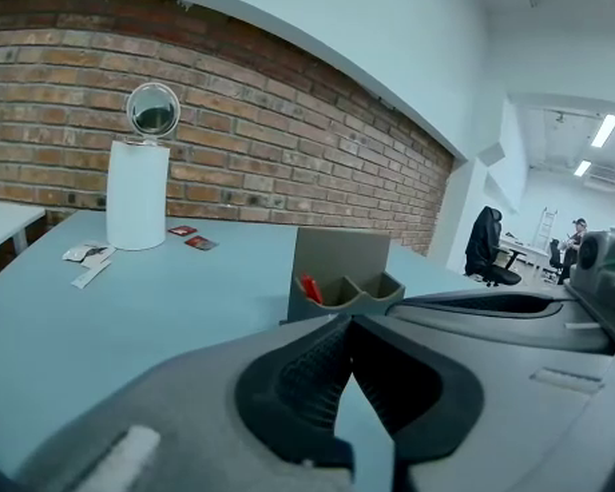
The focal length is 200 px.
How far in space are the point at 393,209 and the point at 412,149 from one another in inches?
15.00

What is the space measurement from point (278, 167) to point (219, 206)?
0.246 m

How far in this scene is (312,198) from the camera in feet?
2.697

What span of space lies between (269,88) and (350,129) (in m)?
0.381

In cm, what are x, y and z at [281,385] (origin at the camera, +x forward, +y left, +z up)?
(5.9, 0.9, -4.4)

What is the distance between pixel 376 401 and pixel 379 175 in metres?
1.018

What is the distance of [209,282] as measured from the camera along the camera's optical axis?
14.18 inches

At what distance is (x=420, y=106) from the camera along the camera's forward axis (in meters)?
0.727

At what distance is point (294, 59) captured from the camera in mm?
543

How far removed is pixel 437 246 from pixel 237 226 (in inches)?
59.14

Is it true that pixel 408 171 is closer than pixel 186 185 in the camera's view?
No

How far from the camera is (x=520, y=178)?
2599 mm

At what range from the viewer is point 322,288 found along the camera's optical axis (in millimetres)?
271

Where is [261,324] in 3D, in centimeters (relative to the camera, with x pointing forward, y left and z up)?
(29.5, 6.9, -11.4)

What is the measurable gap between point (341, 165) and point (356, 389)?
31.76 inches

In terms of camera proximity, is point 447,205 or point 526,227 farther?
point 526,227

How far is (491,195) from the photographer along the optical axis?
2062 mm

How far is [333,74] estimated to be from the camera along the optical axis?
2.042 feet

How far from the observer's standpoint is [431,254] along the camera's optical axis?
4.885 ft

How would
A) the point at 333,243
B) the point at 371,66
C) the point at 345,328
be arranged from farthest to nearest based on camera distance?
1. the point at 371,66
2. the point at 333,243
3. the point at 345,328

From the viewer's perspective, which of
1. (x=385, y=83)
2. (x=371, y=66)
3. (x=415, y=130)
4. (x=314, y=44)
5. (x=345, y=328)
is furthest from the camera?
(x=415, y=130)

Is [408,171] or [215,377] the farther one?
[408,171]

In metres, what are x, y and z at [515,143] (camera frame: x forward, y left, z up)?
(1.808, -3.110, 1.500)
